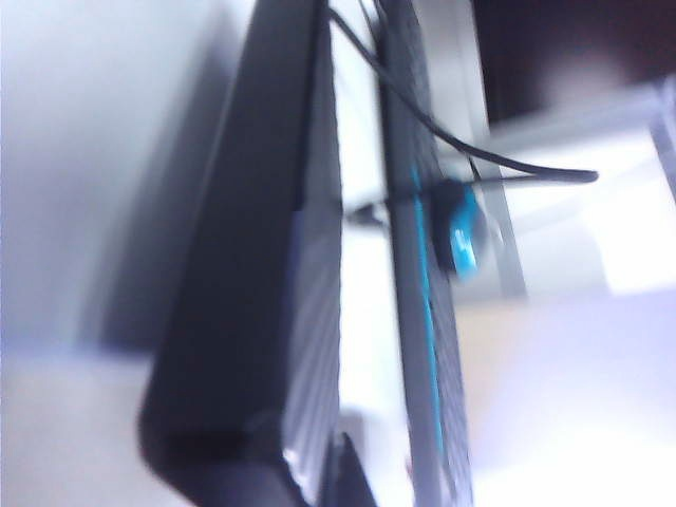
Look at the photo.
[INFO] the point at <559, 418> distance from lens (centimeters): 55
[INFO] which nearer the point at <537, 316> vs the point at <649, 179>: point at <537, 316>
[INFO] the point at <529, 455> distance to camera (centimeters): 55
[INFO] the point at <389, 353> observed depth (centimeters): 26
